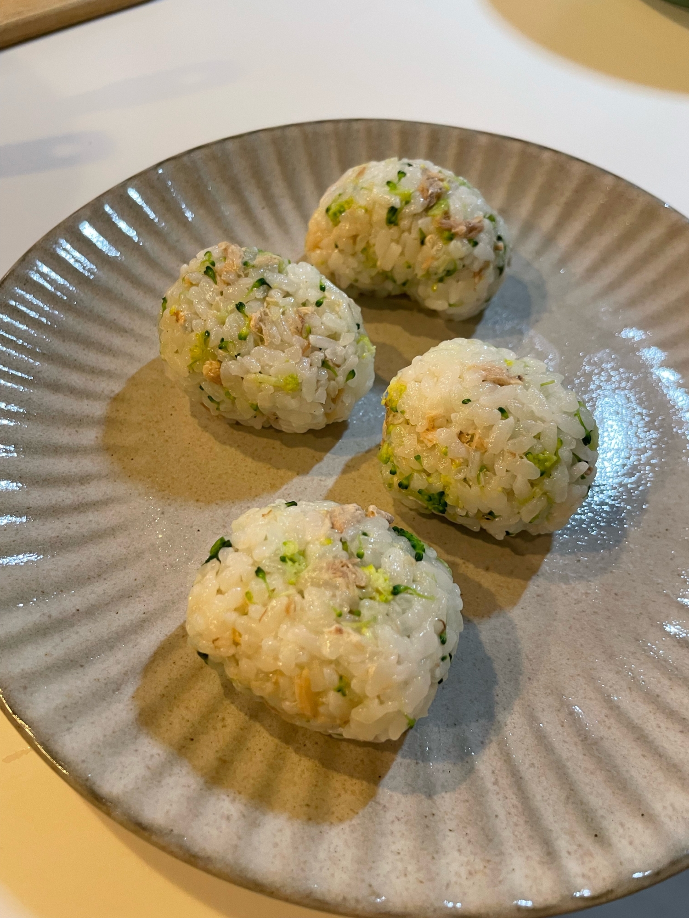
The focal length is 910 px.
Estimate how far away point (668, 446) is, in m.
0.239
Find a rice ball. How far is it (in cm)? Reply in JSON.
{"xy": [327, 616], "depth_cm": 17.5}
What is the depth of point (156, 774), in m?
0.177
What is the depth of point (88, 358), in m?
0.248
